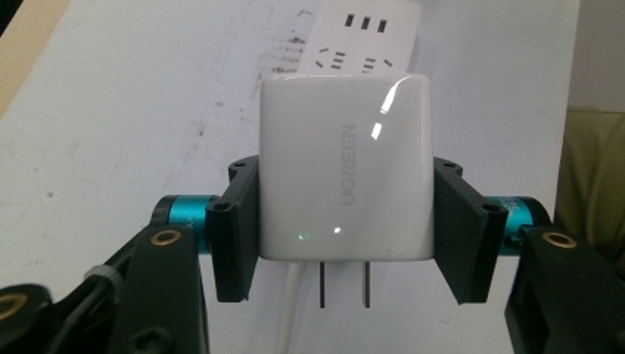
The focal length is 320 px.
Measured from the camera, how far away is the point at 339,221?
0.304 feet

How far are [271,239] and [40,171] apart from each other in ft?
1.025

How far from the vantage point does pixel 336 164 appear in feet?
0.306

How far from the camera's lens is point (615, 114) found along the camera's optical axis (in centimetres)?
37.3

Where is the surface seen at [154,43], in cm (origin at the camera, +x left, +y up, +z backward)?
(16.0, 13.5, -32.3)

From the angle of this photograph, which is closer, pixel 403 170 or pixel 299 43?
pixel 403 170

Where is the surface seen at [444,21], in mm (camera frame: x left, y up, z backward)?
(-124, 144, -294)

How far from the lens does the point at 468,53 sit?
0.924 feet

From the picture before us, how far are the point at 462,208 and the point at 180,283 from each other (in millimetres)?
68

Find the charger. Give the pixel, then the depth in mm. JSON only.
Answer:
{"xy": [344, 167], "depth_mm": 93}

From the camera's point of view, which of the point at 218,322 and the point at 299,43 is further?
the point at 299,43

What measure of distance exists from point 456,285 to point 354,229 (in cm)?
3.1

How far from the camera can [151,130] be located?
0.293 m

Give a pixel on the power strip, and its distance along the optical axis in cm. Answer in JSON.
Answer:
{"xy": [361, 37], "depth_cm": 26.5}

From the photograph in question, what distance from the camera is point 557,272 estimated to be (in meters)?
0.061

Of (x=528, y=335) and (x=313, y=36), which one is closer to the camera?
(x=528, y=335)

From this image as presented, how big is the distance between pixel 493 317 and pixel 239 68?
0.955 ft

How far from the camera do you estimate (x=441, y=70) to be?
0.917 feet

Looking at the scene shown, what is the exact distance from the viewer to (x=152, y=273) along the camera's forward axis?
6.1 centimetres
